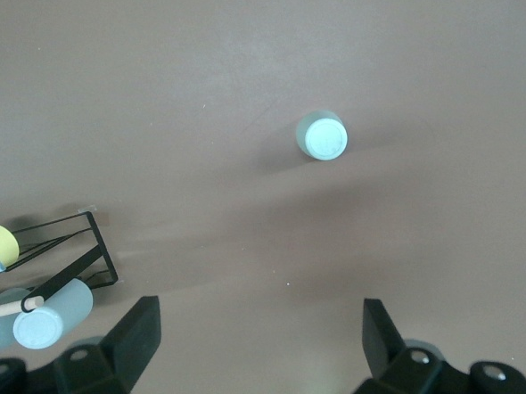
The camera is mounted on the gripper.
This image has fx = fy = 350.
* **sideways alignment to the light blue cup at (40, 327):** 29.8 cm left.
* **Cam-frame TCP up/down to face the light blue cup at (40, 327):** Down.
* **TCP approach offset of the light blue cup at (40, 327):** 25.4 cm.
